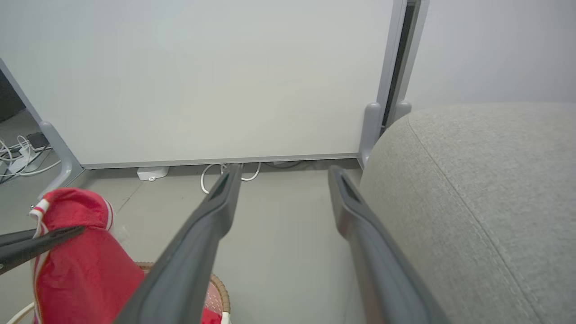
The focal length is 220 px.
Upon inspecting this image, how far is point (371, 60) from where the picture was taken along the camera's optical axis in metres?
0.52

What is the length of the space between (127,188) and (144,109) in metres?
0.30

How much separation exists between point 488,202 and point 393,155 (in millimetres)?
131

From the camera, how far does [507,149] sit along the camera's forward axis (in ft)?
0.66

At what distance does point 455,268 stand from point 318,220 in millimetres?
429

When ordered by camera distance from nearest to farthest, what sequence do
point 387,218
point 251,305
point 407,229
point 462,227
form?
point 462,227 < point 407,229 < point 387,218 < point 251,305

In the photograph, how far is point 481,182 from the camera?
186mm

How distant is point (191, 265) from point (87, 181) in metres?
0.99

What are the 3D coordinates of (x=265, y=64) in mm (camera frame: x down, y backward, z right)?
(-231, -521, -49)

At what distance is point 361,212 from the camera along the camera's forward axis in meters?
0.07

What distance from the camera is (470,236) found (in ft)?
0.54

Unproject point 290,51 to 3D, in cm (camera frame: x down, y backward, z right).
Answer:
(-25.3, -50.5, 1.0)

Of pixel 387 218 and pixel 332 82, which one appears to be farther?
pixel 332 82

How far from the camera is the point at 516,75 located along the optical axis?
0.52m

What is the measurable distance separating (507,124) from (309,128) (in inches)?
17.13

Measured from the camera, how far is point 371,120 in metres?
0.60

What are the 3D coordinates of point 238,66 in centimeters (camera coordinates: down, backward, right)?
(-22.8, -52.6, -11.5)

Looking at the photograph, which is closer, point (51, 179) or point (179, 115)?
point (179, 115)

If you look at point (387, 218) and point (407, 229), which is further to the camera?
point (387, 218)

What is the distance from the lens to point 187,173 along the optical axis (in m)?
0.77

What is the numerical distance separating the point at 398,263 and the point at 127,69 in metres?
0.68

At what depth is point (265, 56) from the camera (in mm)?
511

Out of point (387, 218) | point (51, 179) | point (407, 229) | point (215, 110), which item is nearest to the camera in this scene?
point (407, 229)
